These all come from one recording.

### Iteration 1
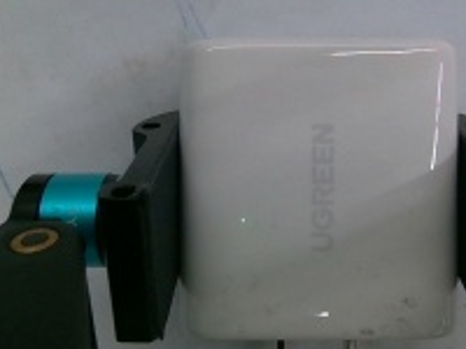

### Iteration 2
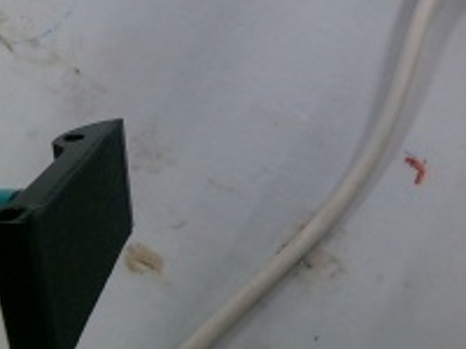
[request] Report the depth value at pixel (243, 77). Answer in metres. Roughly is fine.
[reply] 0.20
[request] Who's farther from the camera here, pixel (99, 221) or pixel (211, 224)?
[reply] pixel (211, 224)
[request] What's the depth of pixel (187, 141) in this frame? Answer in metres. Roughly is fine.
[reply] 0.20
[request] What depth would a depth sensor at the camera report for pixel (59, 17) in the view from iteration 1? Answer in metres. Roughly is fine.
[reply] 0.11
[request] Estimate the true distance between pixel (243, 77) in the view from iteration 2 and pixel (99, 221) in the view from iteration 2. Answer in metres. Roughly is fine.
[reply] 0.12
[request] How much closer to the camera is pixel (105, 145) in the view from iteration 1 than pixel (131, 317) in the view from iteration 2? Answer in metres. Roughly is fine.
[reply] 0.09
